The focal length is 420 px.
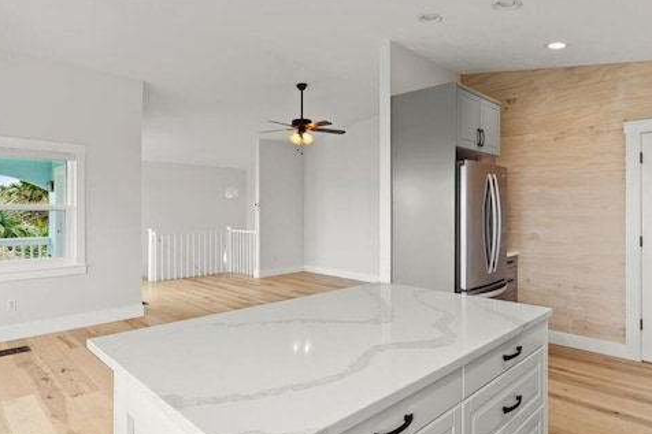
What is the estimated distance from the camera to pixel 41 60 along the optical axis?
4.07 m

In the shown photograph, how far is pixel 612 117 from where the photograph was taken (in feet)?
12.6

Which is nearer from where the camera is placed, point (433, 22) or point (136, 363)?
point (136, 363)

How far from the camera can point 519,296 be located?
14.3ft

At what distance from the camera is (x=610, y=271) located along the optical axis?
152 inches

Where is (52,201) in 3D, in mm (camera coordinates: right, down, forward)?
(-2887, -159, 4395)

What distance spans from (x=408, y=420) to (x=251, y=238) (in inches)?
296

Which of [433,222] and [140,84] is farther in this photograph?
[140,84]

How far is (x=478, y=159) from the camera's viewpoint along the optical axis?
3.95 metres

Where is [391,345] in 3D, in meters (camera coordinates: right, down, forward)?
(0.20, 0.40, 1.31)

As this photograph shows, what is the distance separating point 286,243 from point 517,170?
4.99 meters

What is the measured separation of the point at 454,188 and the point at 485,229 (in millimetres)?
480

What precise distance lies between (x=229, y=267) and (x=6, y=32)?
5971 millimetres

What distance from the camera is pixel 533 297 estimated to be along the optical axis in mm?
4269

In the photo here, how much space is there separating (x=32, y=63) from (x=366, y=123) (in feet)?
16.2

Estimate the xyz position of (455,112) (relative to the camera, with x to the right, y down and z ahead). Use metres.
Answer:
(1.02, -0.82, 3.39)

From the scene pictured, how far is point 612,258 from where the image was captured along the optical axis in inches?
152

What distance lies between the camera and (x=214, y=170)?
948 centimetres

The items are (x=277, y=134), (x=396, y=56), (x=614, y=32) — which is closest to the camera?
(x=614, y=32)

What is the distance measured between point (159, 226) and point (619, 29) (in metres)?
8.05

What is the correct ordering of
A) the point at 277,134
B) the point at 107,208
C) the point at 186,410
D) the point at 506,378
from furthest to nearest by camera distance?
the point at 277,134 > the point at 107,208 > the point at 506,378 > the point at 186,410

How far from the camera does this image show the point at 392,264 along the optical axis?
381cm

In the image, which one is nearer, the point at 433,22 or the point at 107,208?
the point at 433,22
